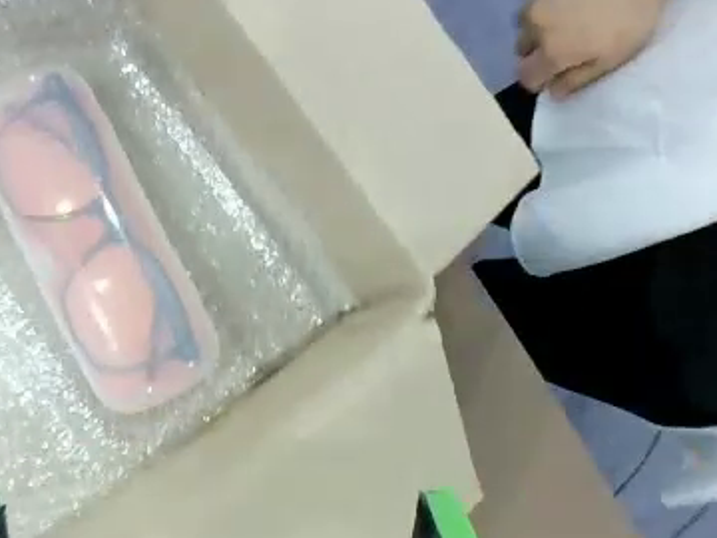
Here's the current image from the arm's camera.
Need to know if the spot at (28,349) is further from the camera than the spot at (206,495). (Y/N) Y.
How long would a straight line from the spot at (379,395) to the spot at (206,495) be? ~7.4 centimetres.
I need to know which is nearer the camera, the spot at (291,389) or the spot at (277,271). The spot at (291,389).
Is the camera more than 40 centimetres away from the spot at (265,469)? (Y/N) N.
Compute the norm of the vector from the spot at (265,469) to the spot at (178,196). ~14.2 centimetres.
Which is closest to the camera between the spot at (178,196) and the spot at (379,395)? The spot at (379,395).
